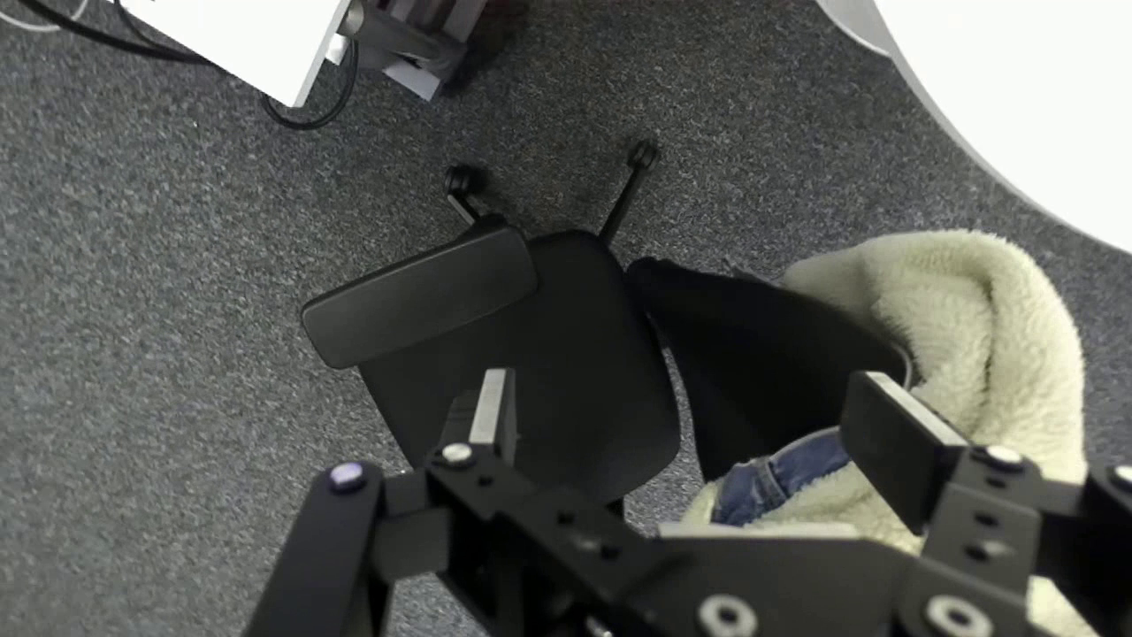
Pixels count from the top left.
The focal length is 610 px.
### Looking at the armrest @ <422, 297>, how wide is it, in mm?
79 mm

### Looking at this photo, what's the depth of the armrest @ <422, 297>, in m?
0.595 m

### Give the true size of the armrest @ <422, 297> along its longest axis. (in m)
0.236 m

